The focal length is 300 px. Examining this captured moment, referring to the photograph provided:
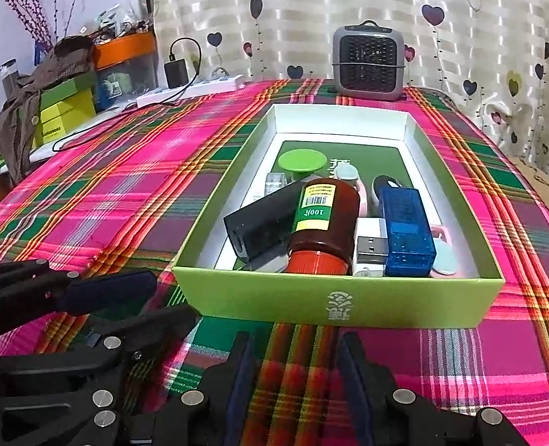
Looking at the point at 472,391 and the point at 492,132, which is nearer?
the point at 472,391

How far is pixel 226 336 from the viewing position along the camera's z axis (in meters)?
0.133

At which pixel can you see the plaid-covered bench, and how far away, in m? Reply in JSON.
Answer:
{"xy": [539, 279], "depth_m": 0.131}

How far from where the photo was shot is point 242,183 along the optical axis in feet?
0.713

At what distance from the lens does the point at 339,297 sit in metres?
0.116

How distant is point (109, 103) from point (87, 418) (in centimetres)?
99.0

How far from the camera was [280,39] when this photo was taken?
69.2cm

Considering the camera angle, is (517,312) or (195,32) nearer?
(517,312)

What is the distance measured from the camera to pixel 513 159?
1.975 feet

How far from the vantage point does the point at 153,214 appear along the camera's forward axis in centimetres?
22.9

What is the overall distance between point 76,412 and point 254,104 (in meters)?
0.481

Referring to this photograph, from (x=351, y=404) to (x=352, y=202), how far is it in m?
0.090

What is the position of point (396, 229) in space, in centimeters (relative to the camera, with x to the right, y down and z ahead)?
(5.6, 0.2, 12.8)

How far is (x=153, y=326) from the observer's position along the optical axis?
11.5 cm

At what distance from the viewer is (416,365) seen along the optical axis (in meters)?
0.108

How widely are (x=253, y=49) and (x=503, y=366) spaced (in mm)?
885

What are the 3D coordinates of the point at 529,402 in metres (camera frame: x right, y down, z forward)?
(0.115, 0.076, 0.078)

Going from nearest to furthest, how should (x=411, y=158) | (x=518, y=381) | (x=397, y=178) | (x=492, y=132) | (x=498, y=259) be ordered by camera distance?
1. (x=518, y=381)
2. (x=498, y=259)
3. (x=397, y=178)
4. (x=411, y=158)
5. (x=492, y=132)

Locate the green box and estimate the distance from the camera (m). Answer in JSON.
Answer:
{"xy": [340, 301], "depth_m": 0.118}
